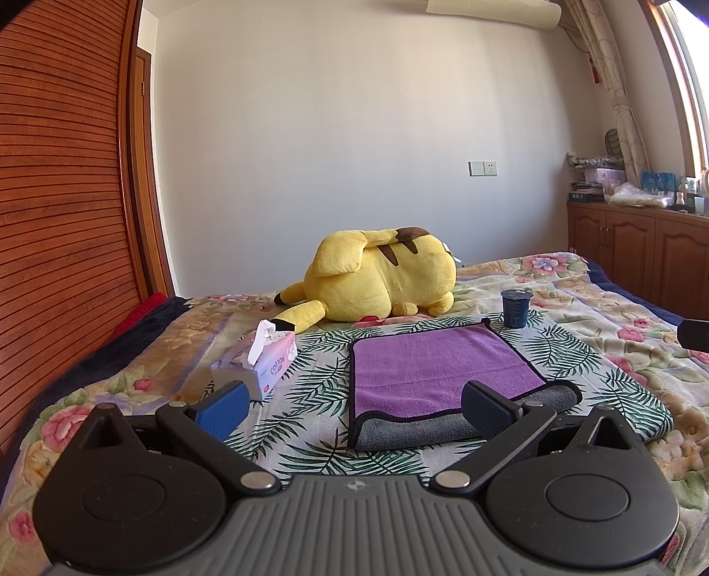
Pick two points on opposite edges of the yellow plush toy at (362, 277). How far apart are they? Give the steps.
Real span ≈ 21.4 cm
Edges: (357, 230), (367, 315)
Span in the image = sqrt((367 - 357)^2 + (315 - 230)^2) = 86 px
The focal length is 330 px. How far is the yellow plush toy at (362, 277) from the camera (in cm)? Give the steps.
Depth = focal length * real span / span in the image = 330 * 21.4 / 86 = 82.1 cm
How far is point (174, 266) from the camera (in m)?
1.838
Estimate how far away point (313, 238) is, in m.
1.805
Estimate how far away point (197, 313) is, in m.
0.883
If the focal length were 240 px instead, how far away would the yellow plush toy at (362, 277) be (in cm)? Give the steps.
Depth = focal length * real span / span in the image = 240 * 21.4 / 86 = 59.7 cm
